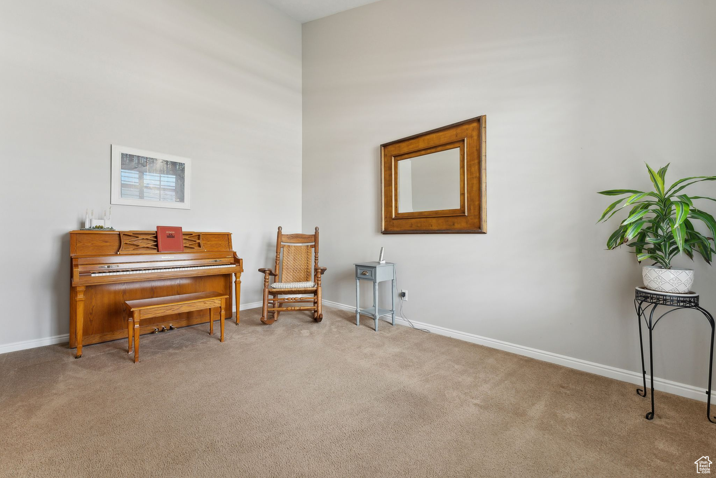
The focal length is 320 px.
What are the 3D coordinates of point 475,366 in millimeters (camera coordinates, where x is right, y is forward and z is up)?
(910, 2473, -989)

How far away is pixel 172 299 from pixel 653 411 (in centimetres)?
353

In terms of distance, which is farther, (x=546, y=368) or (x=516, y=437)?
(x=546, y=368)

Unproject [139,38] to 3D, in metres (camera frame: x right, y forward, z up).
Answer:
(-2.32, 3.40, 2.13)

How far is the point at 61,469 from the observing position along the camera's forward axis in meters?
1.36

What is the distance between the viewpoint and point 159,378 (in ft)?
7.37

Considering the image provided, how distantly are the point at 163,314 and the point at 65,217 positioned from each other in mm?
1412

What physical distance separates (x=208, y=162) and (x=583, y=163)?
12.7 ft

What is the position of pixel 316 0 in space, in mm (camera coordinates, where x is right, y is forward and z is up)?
(-549, 4279, 3196)

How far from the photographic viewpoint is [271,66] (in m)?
4.56

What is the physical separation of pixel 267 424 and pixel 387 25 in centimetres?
421

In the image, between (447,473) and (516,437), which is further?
(516,437)

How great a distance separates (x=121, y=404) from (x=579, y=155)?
351 centimetres

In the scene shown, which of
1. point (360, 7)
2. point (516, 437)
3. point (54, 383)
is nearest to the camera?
point (516, 437)

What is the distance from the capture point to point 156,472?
134 cm

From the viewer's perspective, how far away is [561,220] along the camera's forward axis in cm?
250

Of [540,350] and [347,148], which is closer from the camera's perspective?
[540,350]

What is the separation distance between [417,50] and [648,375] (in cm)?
353

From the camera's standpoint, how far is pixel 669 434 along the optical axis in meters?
1.62

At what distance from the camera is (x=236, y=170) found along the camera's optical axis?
165 inches

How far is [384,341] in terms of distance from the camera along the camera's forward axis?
10.1ft

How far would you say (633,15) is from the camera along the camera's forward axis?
7.21 ft

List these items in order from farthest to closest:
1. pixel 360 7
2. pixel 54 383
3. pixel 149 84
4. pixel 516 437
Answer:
pixel 360 7 → pixel 149 84 → pixel 54 383 → pixel 516 437
